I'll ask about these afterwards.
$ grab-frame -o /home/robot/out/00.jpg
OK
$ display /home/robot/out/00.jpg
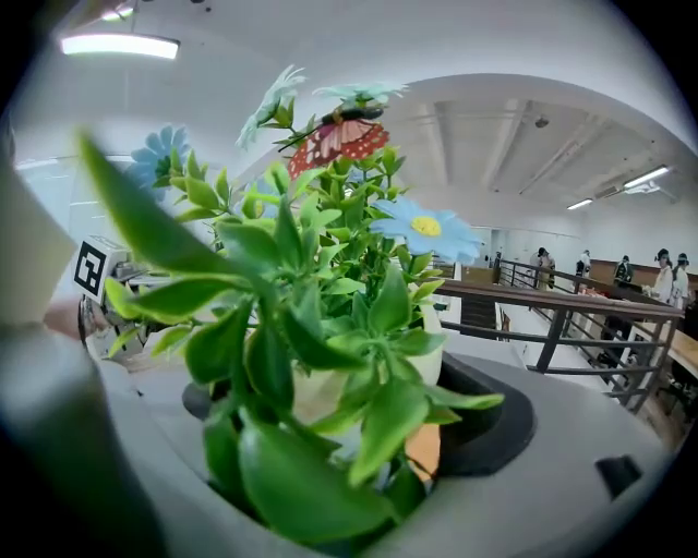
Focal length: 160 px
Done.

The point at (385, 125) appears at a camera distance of 2.63 m.
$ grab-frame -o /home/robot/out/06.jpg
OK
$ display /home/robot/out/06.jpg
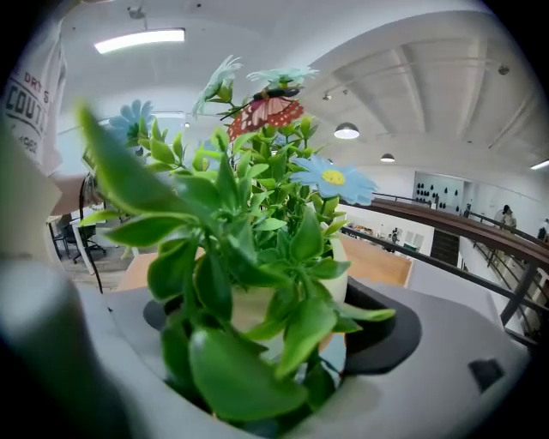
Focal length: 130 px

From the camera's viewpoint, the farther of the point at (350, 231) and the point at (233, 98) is the point at (233, 98).
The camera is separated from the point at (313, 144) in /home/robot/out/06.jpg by 6.00 m.
